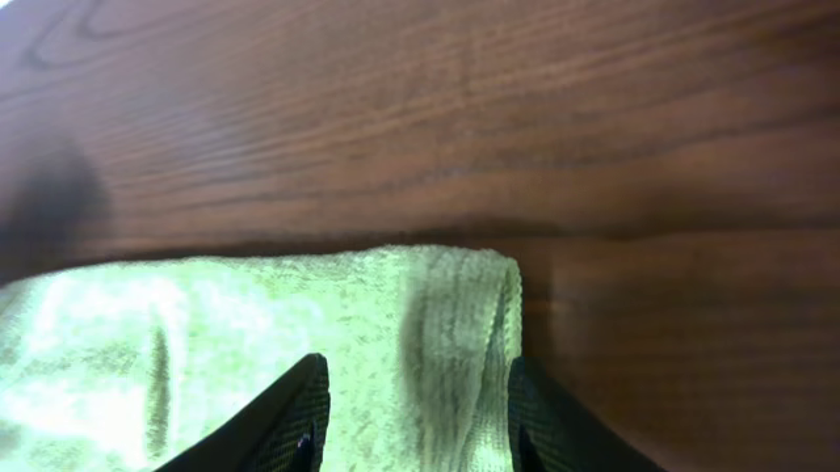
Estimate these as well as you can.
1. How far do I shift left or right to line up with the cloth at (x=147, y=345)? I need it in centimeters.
left: 11.7
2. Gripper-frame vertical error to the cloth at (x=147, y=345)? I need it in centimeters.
down: 4.9
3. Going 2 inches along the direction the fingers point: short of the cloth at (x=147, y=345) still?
Yes
